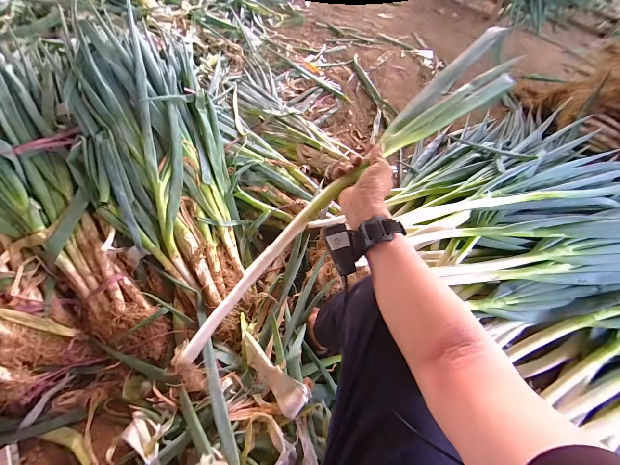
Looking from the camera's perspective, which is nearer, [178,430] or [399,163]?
[178,430]

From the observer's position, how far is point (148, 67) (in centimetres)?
76.9

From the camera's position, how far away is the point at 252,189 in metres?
0.90

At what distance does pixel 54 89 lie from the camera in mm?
798

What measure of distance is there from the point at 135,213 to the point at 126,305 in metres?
0.23

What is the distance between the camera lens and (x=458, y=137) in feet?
3.63

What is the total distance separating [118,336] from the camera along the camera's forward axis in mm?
661

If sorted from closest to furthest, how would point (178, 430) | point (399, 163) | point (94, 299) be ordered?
point (178, 430)
point (94, 299)
point (399, 163)

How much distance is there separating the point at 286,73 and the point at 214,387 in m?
1.36

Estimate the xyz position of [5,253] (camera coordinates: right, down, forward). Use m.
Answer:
(-0.719, 0.051, 0.649)

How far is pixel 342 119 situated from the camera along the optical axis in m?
1.24

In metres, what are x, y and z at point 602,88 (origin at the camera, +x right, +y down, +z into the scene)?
(1.203, -0.591, 1.130)

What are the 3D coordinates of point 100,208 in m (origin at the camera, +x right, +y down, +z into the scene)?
(-0.531, -0.062, 0.695)

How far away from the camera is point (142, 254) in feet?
2.34

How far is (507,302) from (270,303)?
2.106 feet

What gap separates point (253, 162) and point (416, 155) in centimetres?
64.6

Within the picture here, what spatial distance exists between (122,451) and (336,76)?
5.227 feet

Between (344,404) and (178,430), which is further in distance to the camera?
(178,430)

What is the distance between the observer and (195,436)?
1.718 ft

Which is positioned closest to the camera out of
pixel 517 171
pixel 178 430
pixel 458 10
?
pixel 178 430

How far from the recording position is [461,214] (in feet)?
2.51

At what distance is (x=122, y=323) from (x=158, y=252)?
0.602 feet

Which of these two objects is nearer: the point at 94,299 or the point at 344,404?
the point at 344,404
